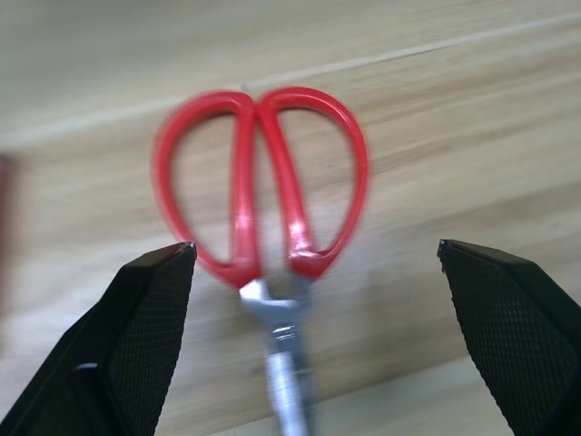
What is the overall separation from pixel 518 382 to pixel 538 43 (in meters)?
0.181

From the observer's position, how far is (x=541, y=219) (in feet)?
0.513

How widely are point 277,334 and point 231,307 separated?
0.070 feet

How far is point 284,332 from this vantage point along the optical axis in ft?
0.469

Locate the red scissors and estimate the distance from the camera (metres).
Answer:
[264, 210], 0.155 metres

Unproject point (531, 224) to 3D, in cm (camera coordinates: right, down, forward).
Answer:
(10.6, 0.2, 15.6)

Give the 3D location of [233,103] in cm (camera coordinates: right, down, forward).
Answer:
(-2.5, -5.2, 16.1)

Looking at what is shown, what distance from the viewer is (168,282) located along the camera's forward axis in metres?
0.081

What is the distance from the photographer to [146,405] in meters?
0.069

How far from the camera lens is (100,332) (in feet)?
0.201

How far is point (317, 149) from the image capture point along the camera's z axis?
162mm

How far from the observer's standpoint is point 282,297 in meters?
0.146

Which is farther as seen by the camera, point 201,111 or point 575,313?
point 201,111

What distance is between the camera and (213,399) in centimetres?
13.8

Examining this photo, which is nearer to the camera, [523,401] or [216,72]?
[523,401]

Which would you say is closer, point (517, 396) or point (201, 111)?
point (517, 396)

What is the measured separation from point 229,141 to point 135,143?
0.139 feet

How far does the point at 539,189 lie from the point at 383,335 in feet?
0.321
